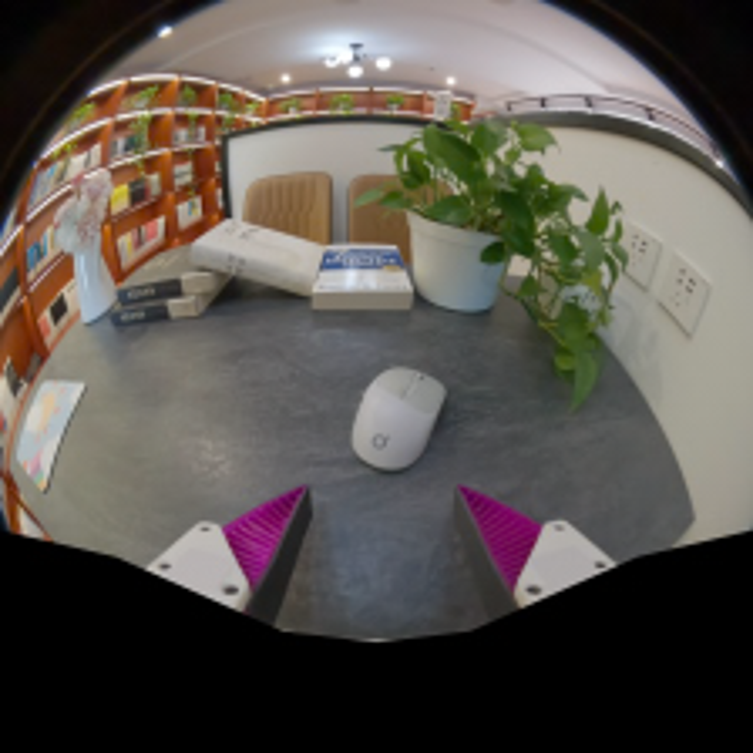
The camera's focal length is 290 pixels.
What's the distance to the white computer mouse @ (x=394, y=418) from the camera position?
Answer: 22.2 centimeters
For my lab report, what is the width of the white computer mouse @ (x=394, y=418)?
Answer: 5.9 centimeters
